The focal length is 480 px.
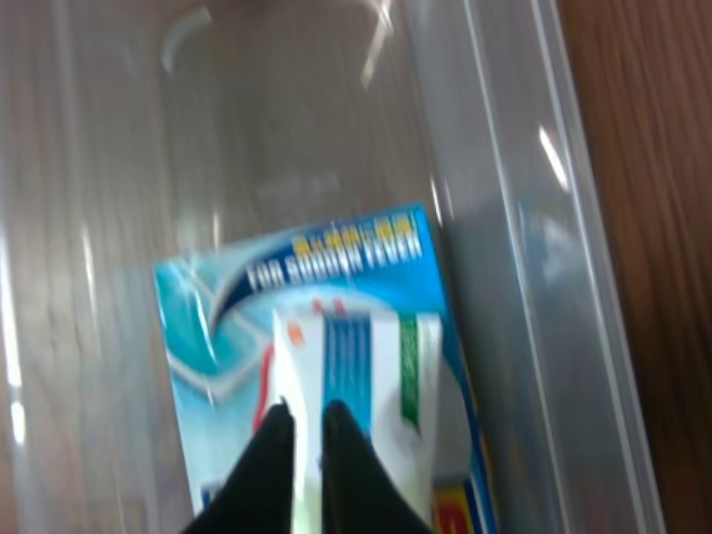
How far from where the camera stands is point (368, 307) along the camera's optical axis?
172 mm

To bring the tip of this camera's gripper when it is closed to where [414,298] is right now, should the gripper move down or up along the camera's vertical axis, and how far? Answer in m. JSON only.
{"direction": "up", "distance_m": 0.023}

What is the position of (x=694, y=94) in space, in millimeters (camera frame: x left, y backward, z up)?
(-140, -213, 72)

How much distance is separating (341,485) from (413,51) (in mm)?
193

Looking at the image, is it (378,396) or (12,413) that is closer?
(378,396)

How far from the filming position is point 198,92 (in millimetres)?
207

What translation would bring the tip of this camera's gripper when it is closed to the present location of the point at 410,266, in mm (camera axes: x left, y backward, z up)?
(-29, -78, 35)

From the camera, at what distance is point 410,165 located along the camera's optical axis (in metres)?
0.207

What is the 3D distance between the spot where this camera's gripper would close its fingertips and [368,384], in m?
0.057

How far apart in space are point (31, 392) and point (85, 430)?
3.0 centimetres

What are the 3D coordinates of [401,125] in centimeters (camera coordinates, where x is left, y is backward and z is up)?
(-1.9, -20.8, 6.1)

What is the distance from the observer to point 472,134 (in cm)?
20.9

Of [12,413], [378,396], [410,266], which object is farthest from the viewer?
[12,413]

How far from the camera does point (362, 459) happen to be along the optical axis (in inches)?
2.78

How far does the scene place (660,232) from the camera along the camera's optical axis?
0.209 metres

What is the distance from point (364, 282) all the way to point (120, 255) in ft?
0.361

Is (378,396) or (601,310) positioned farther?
(601,310)

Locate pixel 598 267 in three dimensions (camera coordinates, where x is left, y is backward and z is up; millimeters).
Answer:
(-98, -207, 0)

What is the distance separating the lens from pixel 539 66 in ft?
0.695

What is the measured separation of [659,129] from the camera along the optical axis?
8.32 inches

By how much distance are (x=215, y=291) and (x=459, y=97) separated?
13.1 centimetres

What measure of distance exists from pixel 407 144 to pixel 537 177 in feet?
0.183

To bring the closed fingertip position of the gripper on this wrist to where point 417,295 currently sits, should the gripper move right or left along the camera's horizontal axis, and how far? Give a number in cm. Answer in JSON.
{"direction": "right", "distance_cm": 3.1}

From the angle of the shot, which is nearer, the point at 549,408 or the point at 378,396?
the point at 378,396

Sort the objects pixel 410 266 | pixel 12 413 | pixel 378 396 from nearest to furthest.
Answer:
pixel 378 396 → pixel 410 266 → pixel 12 413

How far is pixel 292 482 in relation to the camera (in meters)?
0.064

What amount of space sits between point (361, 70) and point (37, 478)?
0.226 metres
